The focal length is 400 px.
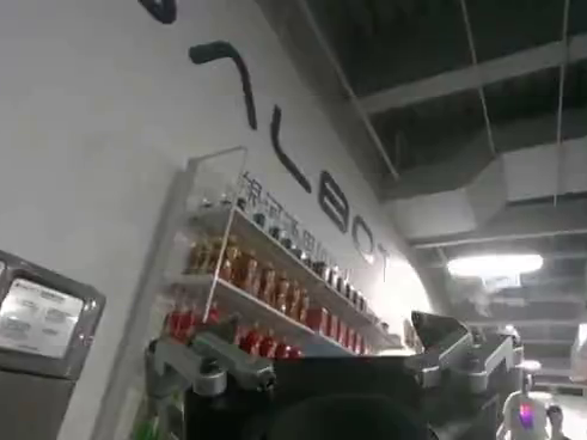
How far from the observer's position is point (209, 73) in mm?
2280

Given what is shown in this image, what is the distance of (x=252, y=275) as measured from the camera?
1848 millimetres

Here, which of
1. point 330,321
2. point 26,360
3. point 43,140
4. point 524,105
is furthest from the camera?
point 524,105

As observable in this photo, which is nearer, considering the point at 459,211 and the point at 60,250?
the point at 60,250

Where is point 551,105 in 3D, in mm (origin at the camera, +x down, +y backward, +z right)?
(-1221, -4116, 2767)

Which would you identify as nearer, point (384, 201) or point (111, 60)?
point (111, 60)

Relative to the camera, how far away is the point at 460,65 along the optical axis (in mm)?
3466

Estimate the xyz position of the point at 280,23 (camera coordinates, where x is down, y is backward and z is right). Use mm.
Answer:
(-1493, -3038, -96)

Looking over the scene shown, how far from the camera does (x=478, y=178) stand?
4.234m

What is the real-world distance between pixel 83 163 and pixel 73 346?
116.5cm

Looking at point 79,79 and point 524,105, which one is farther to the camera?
point 524,105

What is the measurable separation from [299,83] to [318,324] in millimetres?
1958

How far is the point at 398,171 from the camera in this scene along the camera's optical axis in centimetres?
480.9

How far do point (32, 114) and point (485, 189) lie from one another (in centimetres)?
434.8

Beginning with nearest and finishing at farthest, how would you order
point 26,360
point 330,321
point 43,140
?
point 26,360 → point 43,140 → point 330,321

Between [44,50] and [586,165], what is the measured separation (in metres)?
4.875

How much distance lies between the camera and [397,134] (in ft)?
16.216

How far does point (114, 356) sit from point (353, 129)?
130.69 inches

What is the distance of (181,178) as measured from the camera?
1.984 meters

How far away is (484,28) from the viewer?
3.525m

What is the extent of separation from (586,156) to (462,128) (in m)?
1.317

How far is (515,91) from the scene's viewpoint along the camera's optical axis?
13.319 ft

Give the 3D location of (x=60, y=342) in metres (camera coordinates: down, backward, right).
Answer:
(0.171, -0.558, -0.324)
